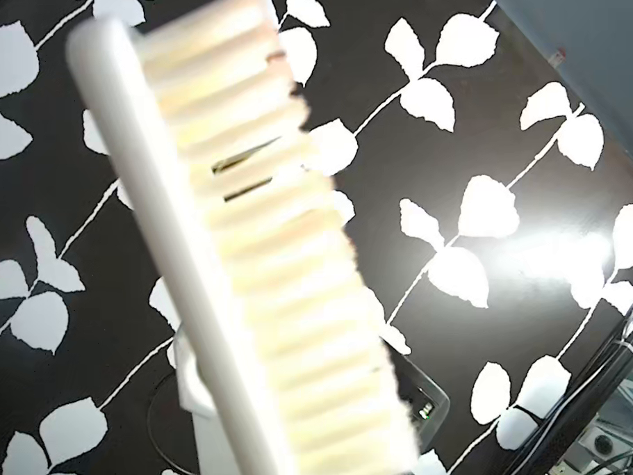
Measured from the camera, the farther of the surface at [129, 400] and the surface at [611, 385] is the surface at [611, 385].
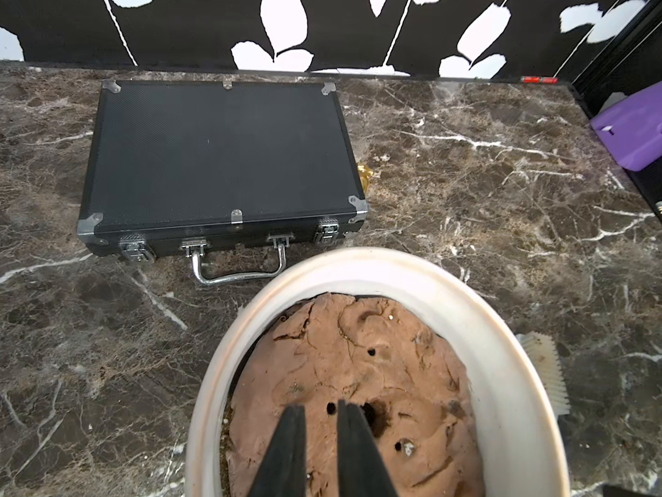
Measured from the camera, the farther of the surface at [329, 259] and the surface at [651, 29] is the surface at [651, 29].
